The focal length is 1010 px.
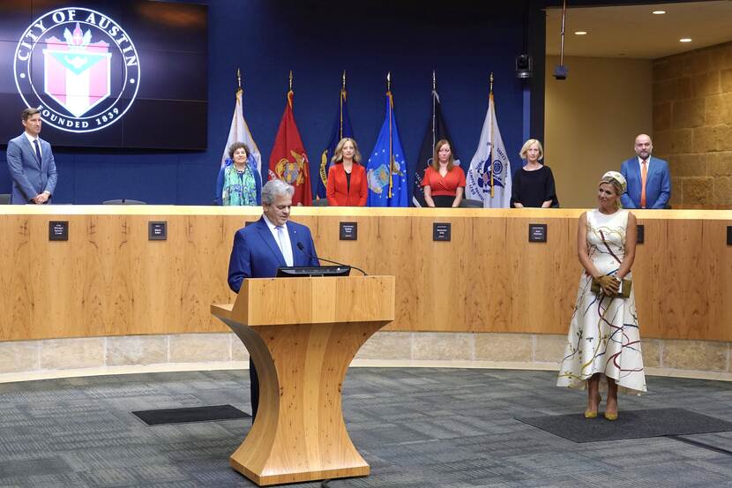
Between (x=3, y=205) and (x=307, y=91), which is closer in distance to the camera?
(x=3, y=205)

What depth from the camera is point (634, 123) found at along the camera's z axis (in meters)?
16.1

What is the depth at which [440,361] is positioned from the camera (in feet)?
27.2

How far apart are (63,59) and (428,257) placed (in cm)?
460

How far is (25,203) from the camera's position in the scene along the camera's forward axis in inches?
356

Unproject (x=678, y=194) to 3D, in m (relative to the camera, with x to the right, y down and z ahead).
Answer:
(4.62, -0.73, 14.93)

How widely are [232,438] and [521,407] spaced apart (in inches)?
78.8

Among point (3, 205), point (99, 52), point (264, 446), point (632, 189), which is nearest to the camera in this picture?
point (264, 446)

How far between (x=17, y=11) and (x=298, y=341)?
707cm

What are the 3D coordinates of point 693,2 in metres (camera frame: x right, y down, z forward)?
(3.72, -2.74, 11.46)

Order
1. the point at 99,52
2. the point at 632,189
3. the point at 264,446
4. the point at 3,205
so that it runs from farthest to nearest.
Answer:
the point at 99,52 → the point at 632,189 → the point at 3,205 → the point at 264,446

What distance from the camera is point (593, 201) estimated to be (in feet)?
52.5

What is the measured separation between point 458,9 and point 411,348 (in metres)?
5.14

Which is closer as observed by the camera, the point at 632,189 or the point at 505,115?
the point at 632,189

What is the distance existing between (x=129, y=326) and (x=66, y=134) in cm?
351

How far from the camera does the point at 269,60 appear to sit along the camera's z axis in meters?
11.3

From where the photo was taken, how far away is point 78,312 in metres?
7.48

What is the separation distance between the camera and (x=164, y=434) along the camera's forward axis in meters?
5.49

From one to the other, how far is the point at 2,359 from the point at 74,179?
12.0 feet

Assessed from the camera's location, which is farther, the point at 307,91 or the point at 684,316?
the point at 307,91

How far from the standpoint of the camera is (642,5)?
11.6m

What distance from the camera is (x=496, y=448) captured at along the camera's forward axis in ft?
17.3

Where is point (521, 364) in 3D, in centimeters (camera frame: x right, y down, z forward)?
(127, 99, 824)
